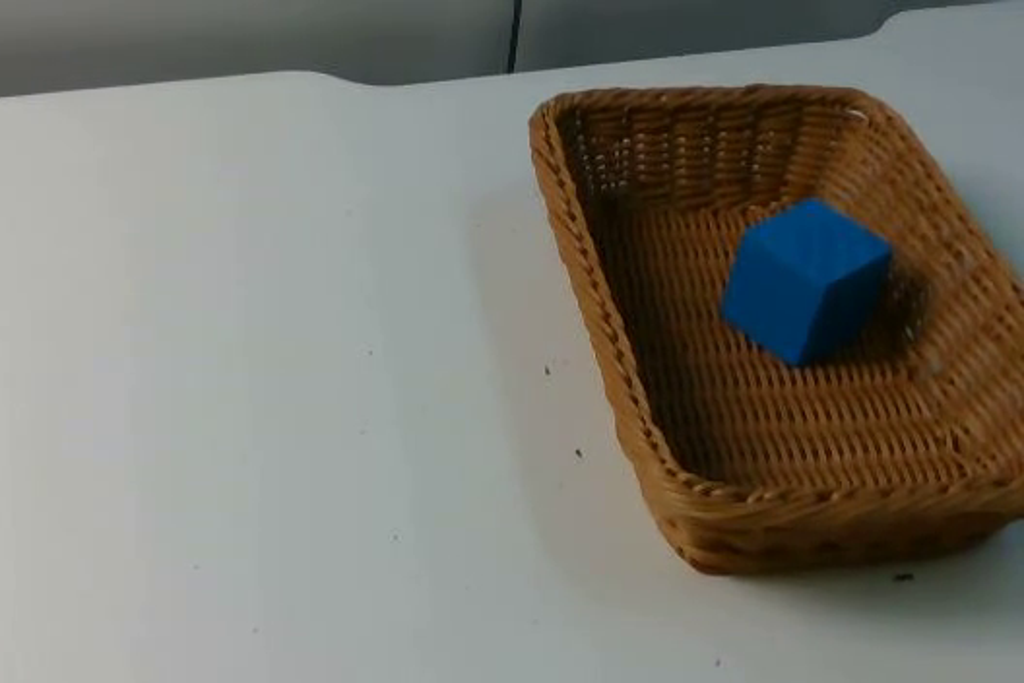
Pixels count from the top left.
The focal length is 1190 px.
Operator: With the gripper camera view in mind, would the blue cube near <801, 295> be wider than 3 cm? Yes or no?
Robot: yes
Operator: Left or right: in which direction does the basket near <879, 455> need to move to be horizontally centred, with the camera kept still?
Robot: left
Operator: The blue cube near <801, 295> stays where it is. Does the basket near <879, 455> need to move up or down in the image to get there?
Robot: up
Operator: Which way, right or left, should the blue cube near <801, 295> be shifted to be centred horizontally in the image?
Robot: left
